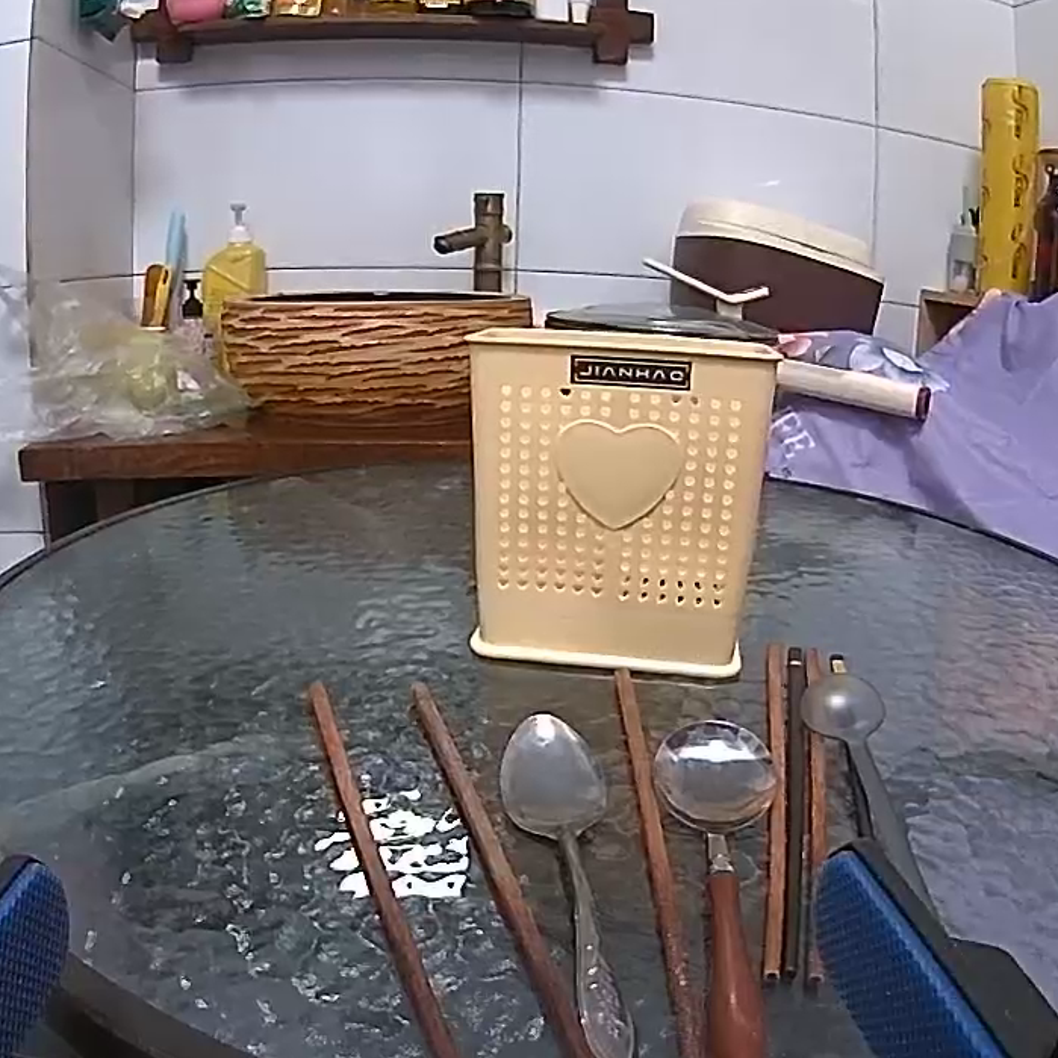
> Scanning the image column by column from left to right, which do you reach first, the small ladle-like spoon at x=840, y=704 or the metal spoon at x=556, y=796?
The metal spoon.
> Would it be false to say the metal spoon at x=556, y=796 is to the left of the small ladle-like spoon at x=840, y=704 from the camera's view?
No.
